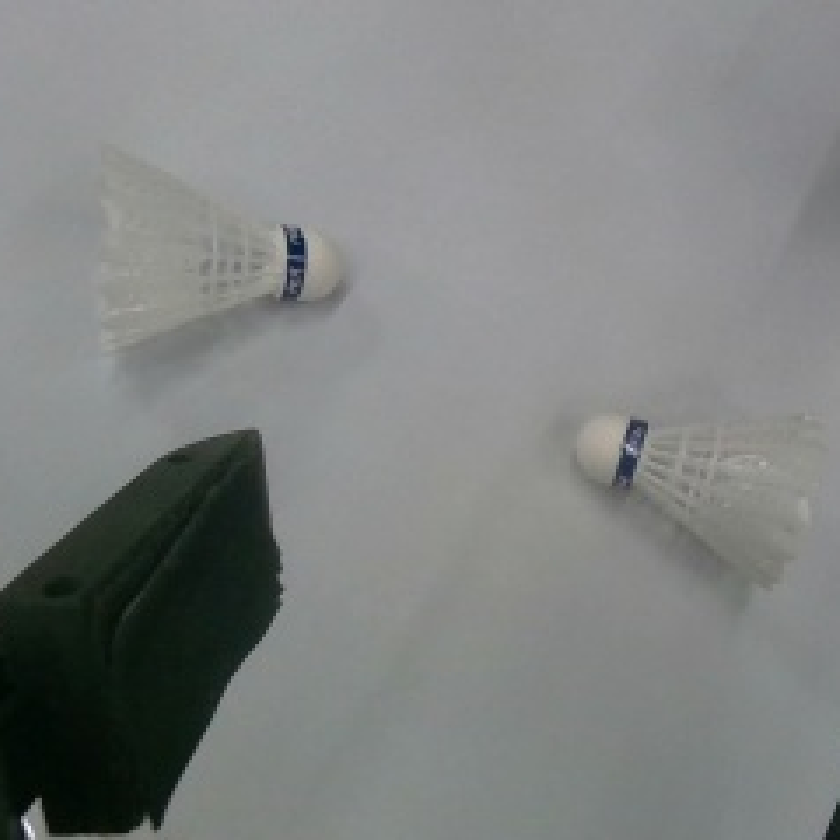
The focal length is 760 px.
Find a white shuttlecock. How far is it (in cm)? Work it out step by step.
Position in the image: (194, 257)
Endpoints: (101, 247), (342, 260)
Apparent span = sqrt((342 - 101)^2 + (260 - 247)^2) = 241 px
Physical span: about 7.8 cm
Depth = focal length * physical span / apparent span = 760 * 7.8 / 241 = 24.6 cm
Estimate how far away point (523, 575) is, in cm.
26.8
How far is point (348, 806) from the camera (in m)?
0.233
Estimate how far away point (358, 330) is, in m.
0.280
